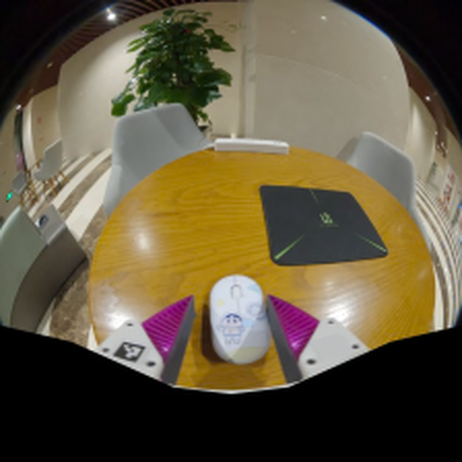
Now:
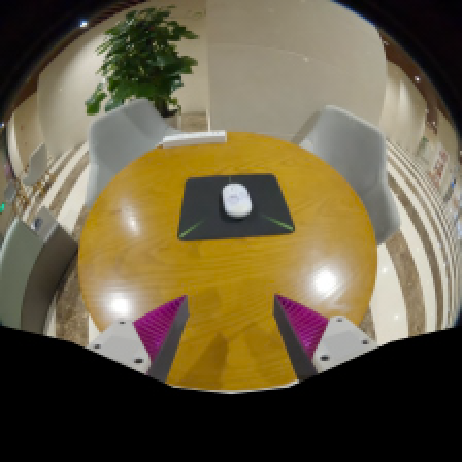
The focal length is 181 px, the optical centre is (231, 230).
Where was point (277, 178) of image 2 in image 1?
[355, 197]
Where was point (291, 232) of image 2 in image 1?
[386, 254]
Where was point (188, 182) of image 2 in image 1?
[263, 189]
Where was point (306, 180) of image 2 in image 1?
[377, 202]
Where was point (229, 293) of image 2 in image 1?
hidden
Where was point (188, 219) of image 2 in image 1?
[280, 235]
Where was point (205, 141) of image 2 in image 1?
[265, 149]
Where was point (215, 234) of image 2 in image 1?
[319, 256]
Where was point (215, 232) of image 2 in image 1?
[319, 253]
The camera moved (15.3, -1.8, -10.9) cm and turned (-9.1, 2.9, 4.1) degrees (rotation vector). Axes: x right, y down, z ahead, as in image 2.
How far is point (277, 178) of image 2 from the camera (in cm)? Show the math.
Same point in image 1: (355, 197)
Lens distortion: too large to triangulate
Depth ≈ 47.4 cm
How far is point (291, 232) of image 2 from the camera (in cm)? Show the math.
Same point in image 1: (386, 254)
Lens distortion: too large to triangulate
Depth ≈ 36.7 cm
